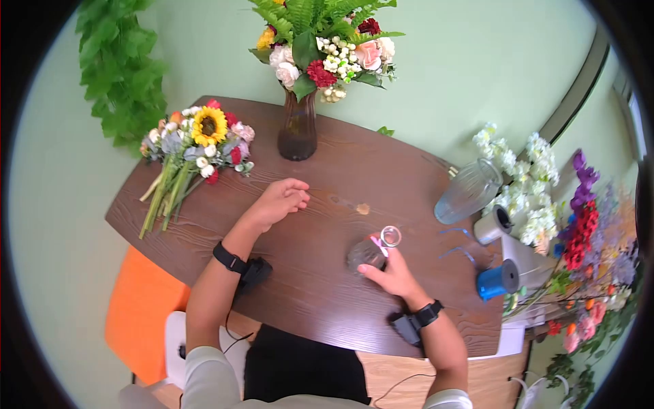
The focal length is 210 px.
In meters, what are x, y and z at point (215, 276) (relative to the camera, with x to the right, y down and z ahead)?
(-0.178, 0.106, 0.274)

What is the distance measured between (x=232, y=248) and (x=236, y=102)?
64.1cm

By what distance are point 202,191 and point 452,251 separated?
2.040ft

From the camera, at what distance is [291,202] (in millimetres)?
353

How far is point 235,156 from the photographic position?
0.434 m

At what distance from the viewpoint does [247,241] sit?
32.4cm

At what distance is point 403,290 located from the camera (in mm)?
331

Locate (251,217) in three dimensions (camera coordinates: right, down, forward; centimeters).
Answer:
(-12.8, 1.7, 31.9)

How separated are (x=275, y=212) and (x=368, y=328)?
275 mm

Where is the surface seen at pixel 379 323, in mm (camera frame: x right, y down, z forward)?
(94, 227, 356)

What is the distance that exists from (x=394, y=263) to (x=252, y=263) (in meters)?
0.244

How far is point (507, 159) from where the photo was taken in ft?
1.396

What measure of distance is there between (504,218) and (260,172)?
653mm

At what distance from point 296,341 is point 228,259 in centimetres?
21.7

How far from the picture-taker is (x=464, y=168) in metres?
0.386

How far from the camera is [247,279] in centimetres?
32.3

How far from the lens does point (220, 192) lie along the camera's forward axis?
0.438 meters

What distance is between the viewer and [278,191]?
35.7cm
